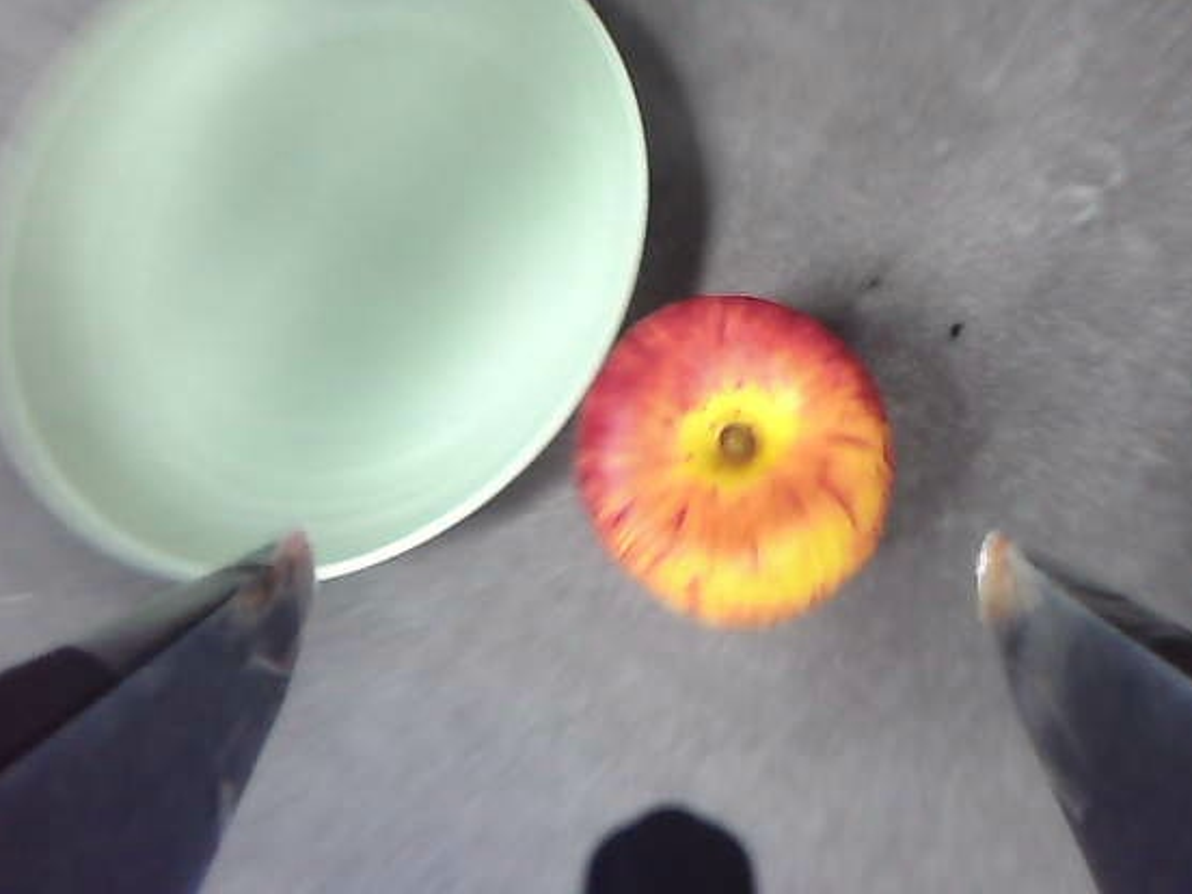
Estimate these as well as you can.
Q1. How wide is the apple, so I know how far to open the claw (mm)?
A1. 64

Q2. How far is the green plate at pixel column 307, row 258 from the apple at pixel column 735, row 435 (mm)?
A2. 166

